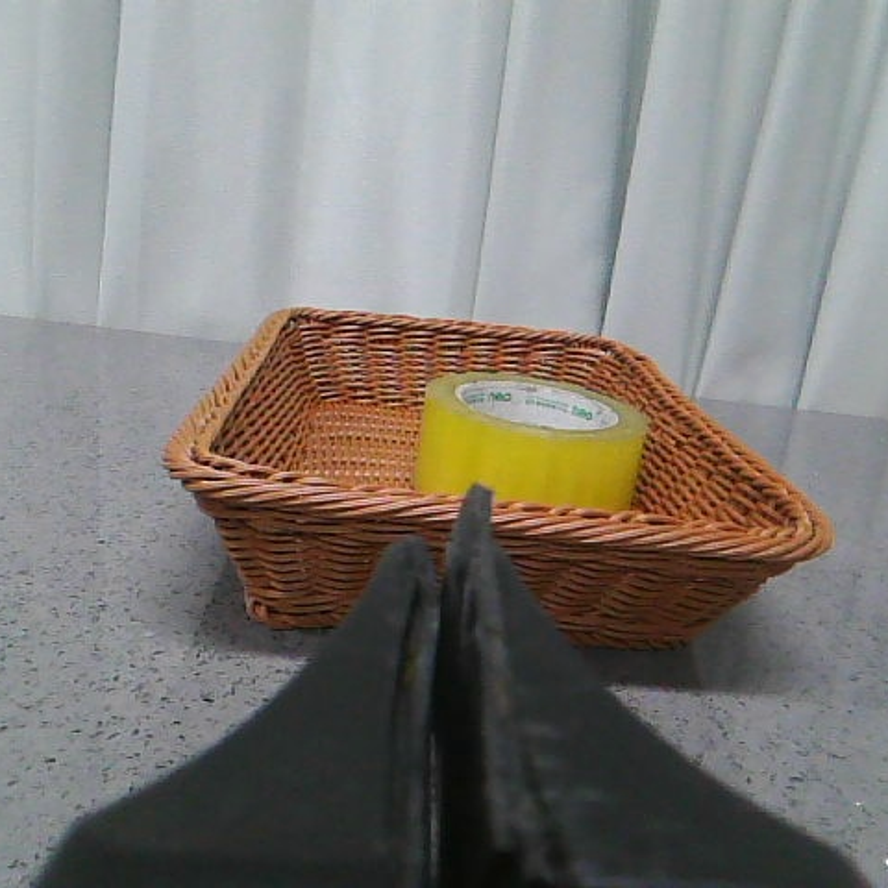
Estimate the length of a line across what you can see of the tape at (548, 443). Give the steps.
Real span ≈ 10.4 cm
Edges: (422, 427), (640, 452)
Span in pixels = √((640 - 422)² + (452 - 427)²) = 219 px
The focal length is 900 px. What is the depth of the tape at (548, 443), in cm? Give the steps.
Depth = focal length × real span / span in pixels = 900 × 10.4 / 219 = 42.7 cm
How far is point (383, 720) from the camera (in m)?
0.074
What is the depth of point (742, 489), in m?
0.386
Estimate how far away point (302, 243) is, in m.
0.770
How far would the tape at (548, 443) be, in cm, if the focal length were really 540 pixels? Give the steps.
Depth = focal length × real span / span in pixels = 540 × 10.4 / 219 = 25.6 cm
